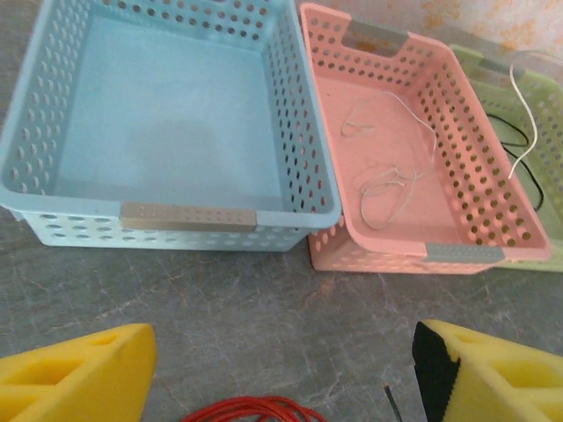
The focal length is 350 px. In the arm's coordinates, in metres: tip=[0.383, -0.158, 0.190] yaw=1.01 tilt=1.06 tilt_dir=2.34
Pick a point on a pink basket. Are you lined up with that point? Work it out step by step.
Pink basket: pixel (468, 220)
Where the gripper would land if lowered straight down: (185, 391)
Gap right in the image ~ 0.283 m
Gap up in the image ~ 0.176 m
Image right, in the arm's axes = (cos(yaw), sin(yaw)) = (cos(1.01), sin(1.01)) = (0.532, 0.847)
Image up, in the arm's axes = (-sin(yaw), cos(yaw)) = (-0.847, 0.532)
Move = gap right * image right + gap up * image up = 0.283 * (0.532, 0.847) + 0.176 * (-0.847, 0.532) = (0.001, 0.333) m
Goal = tip + move = (0.383, -0.158) + (0.001, 0.333) = (0.384, 0.175) m
Distance to move = sqrt(0.001**2 + 0.333**2) = 0.333 m
Lined up (within 0.02 m)? 0.333 >= 0.02, so no
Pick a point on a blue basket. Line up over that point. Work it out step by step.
Blue basket: pixel (163, 129)
Where the gripper would land if lowered straight down: (185, 391)
Gap right in the image ~ -0.052 m
Gap up in the image ~ 0.219 m
Image right, in the arm's axes = (cos(yaw), sin(yaw)) = (cos(1.01), sin(1.01)) = (0.532, 0.847)
Image up, in the arm's axes = (-sin(yaw), cos(yaw)) = (-0.847, 0.532)
Move = gap right * image right + gap up * image up = -0.052 * (0.532, 0.847) + 0.219 * (-0.847, 0.532) = (-0.213, 0.072) m
Goal = tip + move = (0.383, -0.158) + (-0.213, 0.072) = (0.170, -0.086) m
Distance to move = sqrt((-0.213)**2 + 0.072**2) = 0.225 m
Lined up before moving (within 0.02 m)? 0.225 >= 0.02, so no
